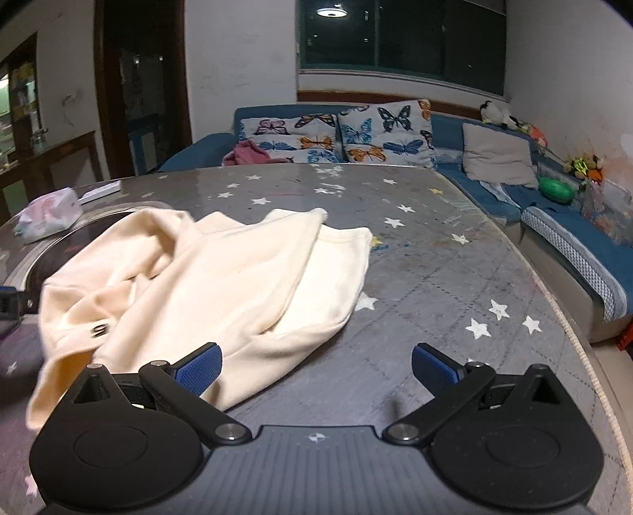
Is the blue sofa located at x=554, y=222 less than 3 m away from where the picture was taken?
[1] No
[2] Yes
2
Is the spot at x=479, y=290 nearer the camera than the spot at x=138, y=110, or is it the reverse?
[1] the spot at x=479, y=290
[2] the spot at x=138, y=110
1
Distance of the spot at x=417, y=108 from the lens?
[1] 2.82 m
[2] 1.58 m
2
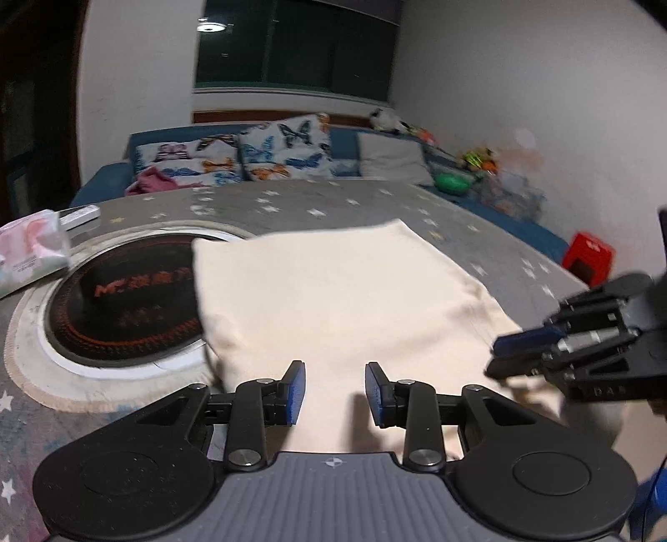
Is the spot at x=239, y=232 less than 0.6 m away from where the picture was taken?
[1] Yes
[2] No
1
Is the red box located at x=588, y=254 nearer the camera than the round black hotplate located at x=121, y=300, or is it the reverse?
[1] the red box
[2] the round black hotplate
2
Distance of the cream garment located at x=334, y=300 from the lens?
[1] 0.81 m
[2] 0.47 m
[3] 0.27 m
3
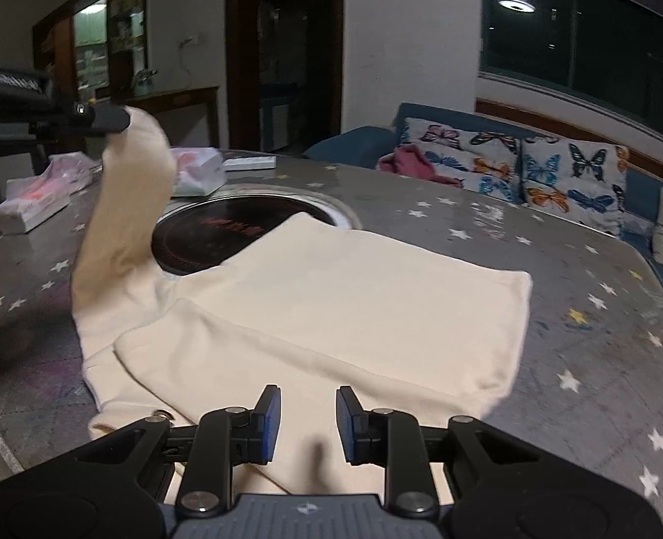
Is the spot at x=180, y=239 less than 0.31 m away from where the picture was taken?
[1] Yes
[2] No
2
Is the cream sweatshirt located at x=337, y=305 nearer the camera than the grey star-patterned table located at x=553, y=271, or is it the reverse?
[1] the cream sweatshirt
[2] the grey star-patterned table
1
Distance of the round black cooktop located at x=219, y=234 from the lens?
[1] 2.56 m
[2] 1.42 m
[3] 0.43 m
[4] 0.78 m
3
